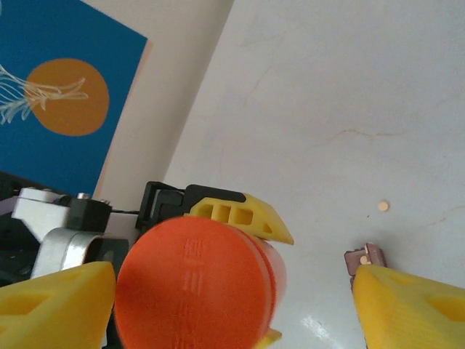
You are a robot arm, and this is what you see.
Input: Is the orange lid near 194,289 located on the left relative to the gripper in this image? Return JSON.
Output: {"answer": true}
